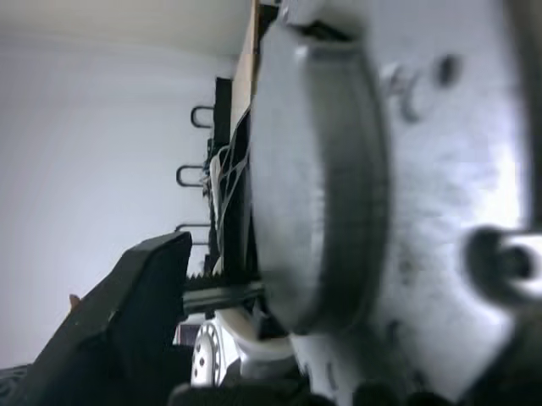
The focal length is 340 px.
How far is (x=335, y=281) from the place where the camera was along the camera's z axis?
7.9 centimetres

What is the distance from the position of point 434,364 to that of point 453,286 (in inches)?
0.67

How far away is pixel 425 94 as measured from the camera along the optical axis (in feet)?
0.213

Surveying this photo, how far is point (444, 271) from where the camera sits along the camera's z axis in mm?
65

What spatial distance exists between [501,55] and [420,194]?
28mm

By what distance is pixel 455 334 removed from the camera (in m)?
0.063

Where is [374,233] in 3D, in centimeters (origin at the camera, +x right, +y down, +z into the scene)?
(2.6, 0.7, 8.0)

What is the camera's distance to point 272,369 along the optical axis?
16.2 centimetres

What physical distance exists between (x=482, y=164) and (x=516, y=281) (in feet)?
0.066

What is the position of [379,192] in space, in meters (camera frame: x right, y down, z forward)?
(0.027, -0.002, 0.079)

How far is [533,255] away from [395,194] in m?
0.030

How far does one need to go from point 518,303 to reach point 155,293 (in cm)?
7.1

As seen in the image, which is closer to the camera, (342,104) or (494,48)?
(494,48)

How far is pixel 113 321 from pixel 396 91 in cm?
7.3

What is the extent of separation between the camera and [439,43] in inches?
2.39

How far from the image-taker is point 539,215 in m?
0.050

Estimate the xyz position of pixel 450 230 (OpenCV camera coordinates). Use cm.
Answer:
(3.5, 0.5, 6.3)

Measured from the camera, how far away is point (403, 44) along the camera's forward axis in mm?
68

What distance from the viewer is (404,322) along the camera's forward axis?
2.87 inches

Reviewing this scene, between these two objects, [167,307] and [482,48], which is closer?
[482,48]

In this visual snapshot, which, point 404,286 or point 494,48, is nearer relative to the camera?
point 494,48
